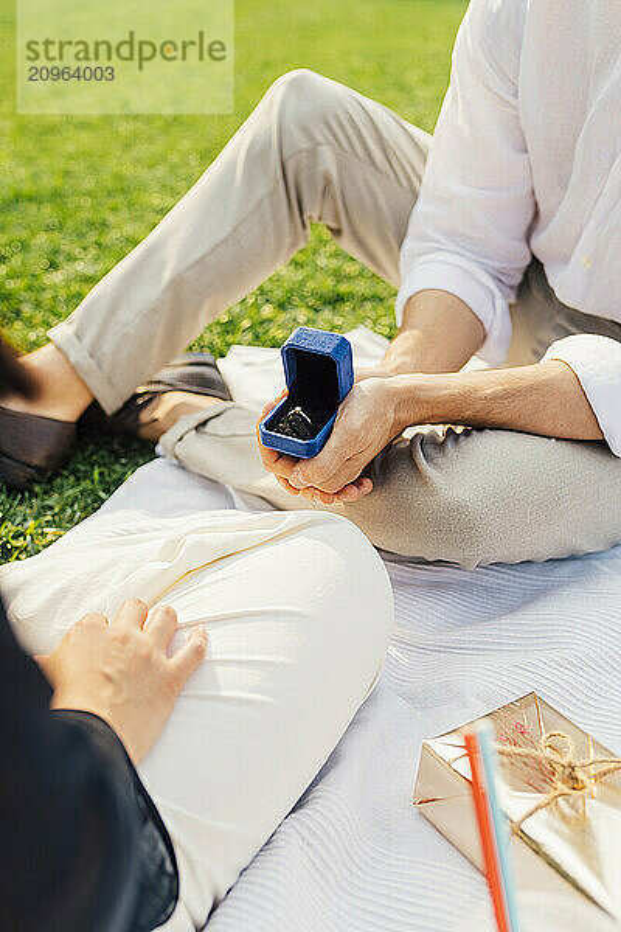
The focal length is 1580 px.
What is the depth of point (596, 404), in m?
1.22
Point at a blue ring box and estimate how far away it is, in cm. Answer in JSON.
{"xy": [311, 389], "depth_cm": 118.4}
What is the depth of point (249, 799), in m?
0.97
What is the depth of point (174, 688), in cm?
97.3
